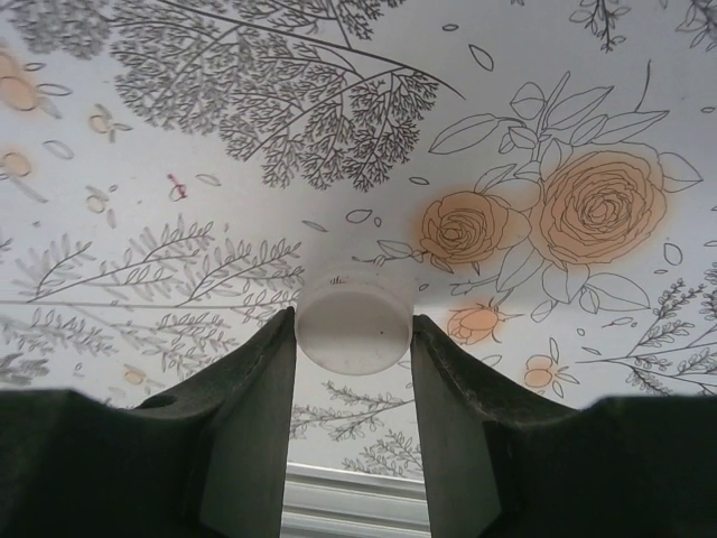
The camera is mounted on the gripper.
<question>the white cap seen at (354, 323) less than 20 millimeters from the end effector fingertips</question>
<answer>yes</answer>
